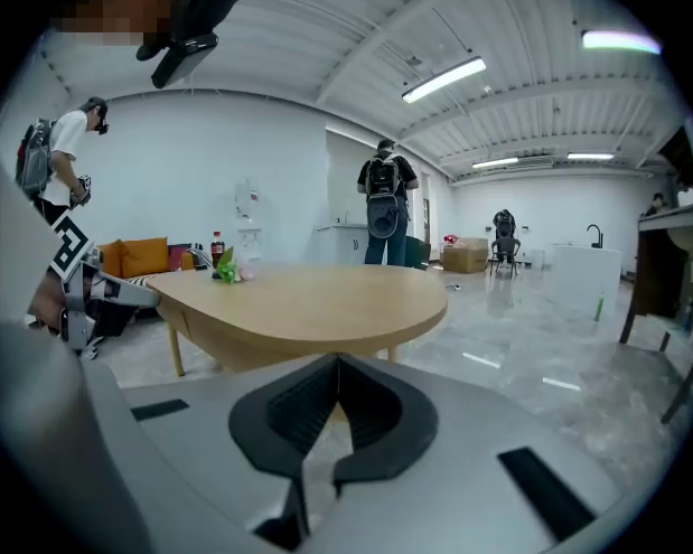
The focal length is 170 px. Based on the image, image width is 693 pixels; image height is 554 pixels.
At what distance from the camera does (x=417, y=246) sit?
261.1 cm

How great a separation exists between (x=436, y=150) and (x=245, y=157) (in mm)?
4437

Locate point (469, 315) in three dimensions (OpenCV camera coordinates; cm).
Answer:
(95.0, 29.7, 113.3)

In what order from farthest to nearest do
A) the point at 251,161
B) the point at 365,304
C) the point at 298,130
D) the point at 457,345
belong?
1. the point at 298,130
2. the point at 251,161
3. the point at 457,345
4. the point at 365,304

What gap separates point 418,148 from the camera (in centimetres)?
335.8

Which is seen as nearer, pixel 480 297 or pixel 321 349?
pixel 321 349

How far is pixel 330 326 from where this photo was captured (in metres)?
0.154

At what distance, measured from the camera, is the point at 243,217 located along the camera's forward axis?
1543 mm

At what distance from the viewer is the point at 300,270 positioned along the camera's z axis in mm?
524

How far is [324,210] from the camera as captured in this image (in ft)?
7.851

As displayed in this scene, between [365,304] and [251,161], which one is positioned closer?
[365,304]

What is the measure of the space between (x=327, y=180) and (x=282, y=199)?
847 mm

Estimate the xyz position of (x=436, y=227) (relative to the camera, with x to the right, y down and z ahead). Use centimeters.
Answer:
(261.1, -142.3, 450.0)

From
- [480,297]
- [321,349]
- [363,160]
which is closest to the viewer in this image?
[321,349]

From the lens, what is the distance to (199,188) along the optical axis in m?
1.419

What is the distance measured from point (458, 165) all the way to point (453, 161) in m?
0.522

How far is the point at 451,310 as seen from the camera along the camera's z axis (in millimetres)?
1249

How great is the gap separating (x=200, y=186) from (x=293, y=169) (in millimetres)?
1210

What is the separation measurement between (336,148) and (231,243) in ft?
7.523

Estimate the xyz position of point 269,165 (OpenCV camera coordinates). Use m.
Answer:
(-1.002, -1.457, 1.839)

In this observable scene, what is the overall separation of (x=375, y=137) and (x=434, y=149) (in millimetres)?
1836

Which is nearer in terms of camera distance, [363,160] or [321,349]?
[321,349]

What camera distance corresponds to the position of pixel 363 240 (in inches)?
87.89
